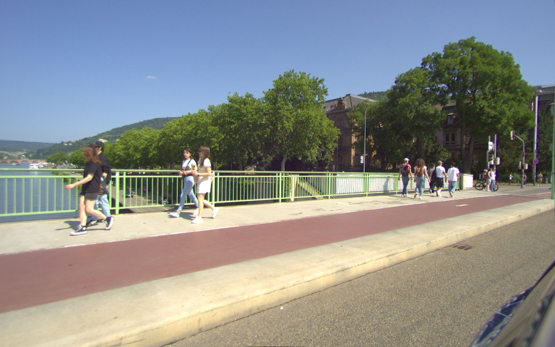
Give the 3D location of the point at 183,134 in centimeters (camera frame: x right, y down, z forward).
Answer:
(-1761, -675, 5613)

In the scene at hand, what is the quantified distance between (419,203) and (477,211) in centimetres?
191

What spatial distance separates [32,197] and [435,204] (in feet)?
39.1

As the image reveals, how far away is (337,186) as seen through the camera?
11.7 meters

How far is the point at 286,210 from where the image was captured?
8.25 m

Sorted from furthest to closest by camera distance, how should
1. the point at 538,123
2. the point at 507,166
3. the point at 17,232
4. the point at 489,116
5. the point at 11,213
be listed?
1. the point at 507,166
2. the point at 538,123
3. the point at 489,116
4. the point at 11,213
5. the point at 17,232

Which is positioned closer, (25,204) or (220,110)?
(25,204)

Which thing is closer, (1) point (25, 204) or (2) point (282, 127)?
(1) point (25, 204)

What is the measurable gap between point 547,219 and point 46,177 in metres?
14.1

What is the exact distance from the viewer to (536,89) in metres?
39.3

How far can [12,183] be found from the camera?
578cm

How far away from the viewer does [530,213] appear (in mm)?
9776

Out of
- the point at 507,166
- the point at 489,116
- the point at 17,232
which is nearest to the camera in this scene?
the point at 17,232

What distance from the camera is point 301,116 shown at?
4023cm

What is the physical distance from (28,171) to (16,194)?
0.48m

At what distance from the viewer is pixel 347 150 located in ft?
232

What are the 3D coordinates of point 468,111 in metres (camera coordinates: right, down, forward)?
(29.13, -8.46, 43.04)

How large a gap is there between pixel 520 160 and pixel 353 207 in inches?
1754

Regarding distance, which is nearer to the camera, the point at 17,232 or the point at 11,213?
the point at 17,232

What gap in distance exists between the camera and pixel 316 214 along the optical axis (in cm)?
764

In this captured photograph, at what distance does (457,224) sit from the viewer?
7.05 meters

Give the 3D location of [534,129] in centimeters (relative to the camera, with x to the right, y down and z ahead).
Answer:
(3896, -584, 4280)

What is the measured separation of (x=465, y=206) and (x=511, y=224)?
227cm
